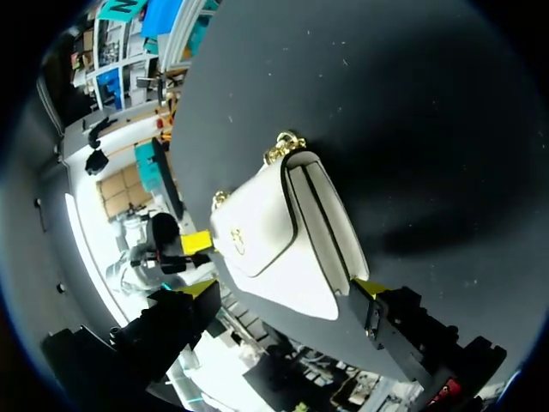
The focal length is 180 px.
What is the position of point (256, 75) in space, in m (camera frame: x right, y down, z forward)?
(-0.030, -0.144, 0.150)

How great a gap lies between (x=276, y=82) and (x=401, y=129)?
11.8 centimetres

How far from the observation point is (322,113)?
0.407 ft

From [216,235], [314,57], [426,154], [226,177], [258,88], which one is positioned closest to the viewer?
[426,154]

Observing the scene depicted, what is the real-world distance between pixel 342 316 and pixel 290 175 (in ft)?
0.66

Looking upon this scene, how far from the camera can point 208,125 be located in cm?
26.6

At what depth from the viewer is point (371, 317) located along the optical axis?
2.84 inches

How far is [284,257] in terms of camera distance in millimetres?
144

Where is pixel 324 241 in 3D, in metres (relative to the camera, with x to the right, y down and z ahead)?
(0.028, 0.020, 0.123)

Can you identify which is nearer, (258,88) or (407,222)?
(407,222)

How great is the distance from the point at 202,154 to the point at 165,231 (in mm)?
166

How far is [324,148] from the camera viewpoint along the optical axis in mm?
137

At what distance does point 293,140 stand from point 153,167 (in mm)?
1396

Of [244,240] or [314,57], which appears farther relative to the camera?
[244,240]

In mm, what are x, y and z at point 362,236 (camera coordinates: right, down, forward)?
(66, 20, 144)

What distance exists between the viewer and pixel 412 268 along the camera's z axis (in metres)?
0.12

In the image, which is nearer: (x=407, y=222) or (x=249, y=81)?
(x=407, y=222)

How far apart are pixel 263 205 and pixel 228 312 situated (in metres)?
1.90

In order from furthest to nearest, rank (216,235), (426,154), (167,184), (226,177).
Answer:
(167,184) → (226,177) → (216,235) → (426,154)

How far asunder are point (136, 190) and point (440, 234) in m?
3.41

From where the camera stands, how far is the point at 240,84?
0.17 m

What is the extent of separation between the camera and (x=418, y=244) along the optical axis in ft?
0.35

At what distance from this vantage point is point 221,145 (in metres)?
0.26
